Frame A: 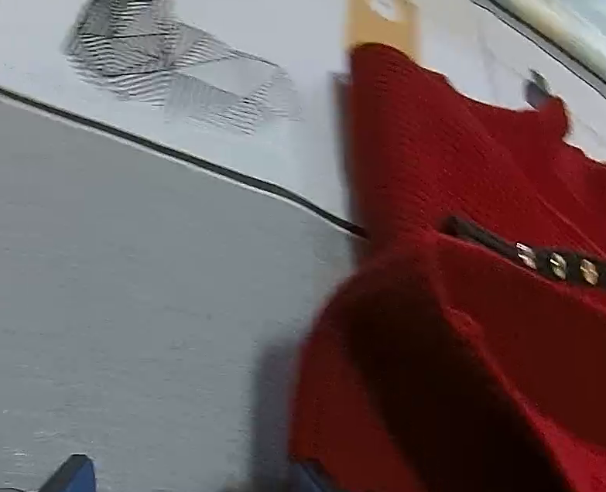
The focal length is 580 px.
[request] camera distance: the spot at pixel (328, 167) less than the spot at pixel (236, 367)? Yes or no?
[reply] no
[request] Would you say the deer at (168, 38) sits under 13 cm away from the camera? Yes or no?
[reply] no
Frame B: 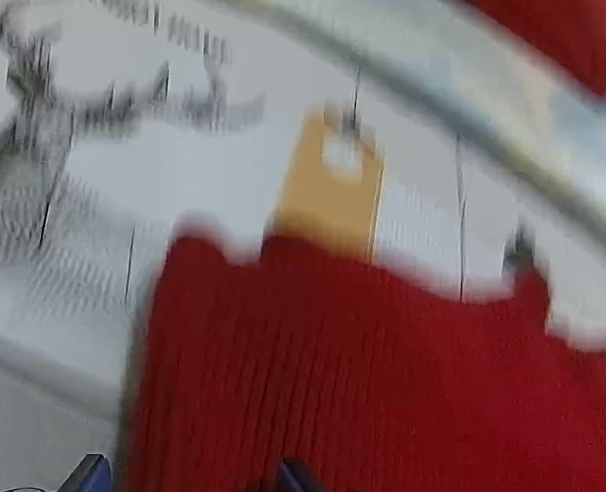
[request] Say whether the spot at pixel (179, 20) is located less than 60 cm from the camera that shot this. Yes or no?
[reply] yes
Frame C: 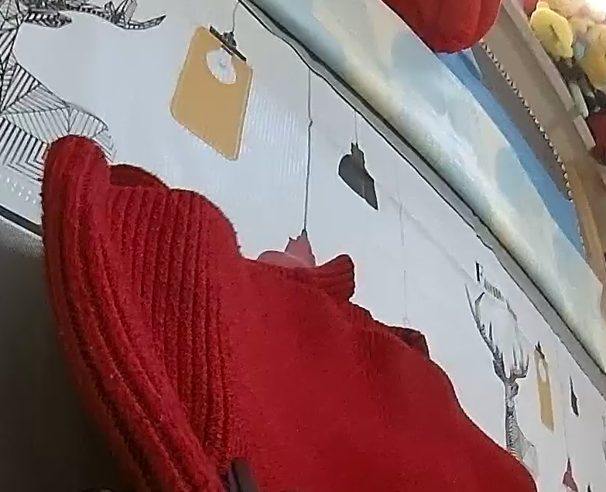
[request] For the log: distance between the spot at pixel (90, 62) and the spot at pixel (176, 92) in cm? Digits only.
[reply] 7
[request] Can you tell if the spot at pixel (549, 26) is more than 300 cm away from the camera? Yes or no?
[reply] no
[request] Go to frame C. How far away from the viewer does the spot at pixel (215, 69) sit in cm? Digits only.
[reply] 41
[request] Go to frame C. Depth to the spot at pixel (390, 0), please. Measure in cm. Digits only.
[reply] 78
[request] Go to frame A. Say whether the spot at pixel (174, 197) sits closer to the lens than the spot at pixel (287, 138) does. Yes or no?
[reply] yes
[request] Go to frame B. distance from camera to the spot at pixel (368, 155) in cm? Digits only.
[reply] 36
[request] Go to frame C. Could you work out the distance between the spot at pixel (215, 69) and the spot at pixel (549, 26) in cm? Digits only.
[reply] 121
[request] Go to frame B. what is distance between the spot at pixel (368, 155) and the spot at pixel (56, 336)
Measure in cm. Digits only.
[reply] 23
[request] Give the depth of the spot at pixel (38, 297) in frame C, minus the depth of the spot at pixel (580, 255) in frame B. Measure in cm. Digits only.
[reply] -22
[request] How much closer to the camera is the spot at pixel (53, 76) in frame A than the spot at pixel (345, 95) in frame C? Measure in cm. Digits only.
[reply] 34
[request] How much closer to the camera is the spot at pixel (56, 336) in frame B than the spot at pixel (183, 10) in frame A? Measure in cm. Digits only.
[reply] 10
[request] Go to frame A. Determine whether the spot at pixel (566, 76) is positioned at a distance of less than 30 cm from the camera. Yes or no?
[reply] no
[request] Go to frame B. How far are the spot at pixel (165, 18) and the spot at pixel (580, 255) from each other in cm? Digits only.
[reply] 36
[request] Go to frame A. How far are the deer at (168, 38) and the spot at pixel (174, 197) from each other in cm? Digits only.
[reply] 10
